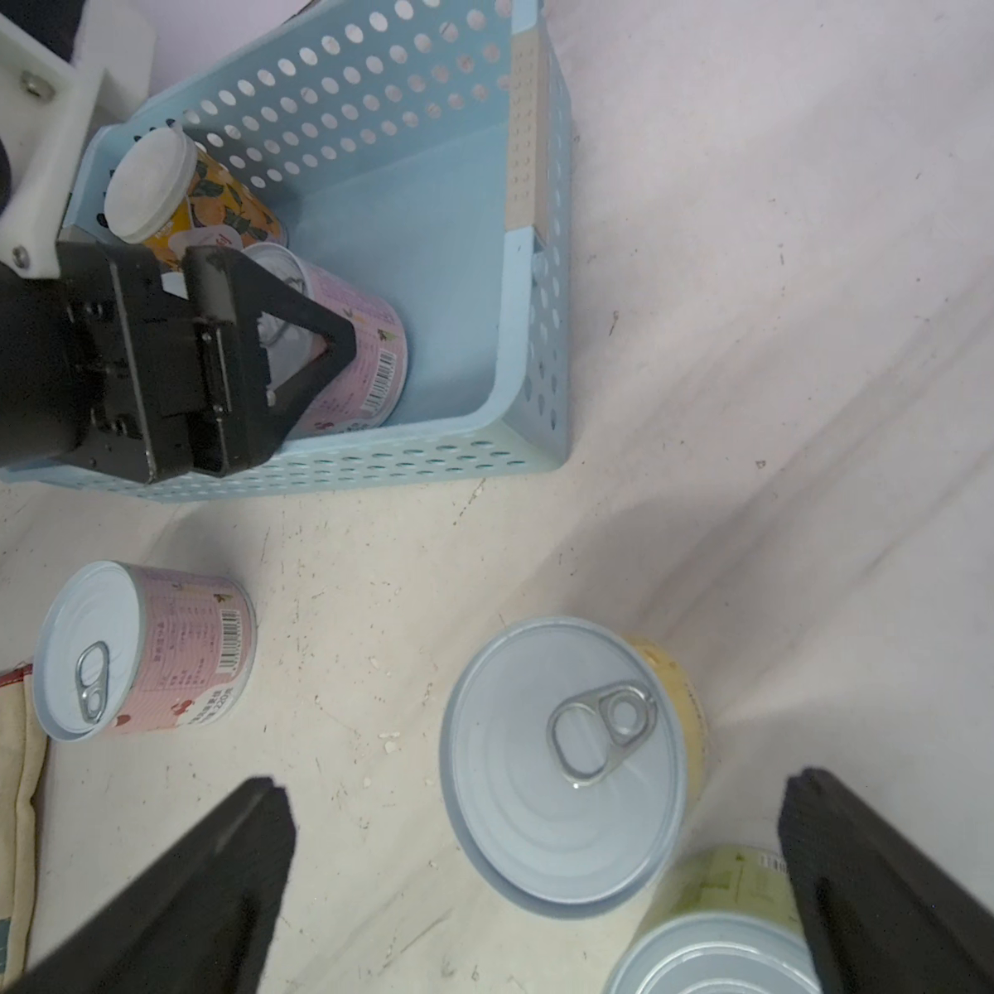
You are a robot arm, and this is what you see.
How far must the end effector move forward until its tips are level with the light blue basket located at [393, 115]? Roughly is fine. About 30 centimeters.
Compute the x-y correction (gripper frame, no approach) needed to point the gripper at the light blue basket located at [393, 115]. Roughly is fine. Move 8 centimeters left and 12 centimeters up.
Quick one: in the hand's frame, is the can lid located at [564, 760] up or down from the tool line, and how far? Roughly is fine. Go 5 centimeters down.
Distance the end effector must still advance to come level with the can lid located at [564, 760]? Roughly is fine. About 5 centimeters along the axis.
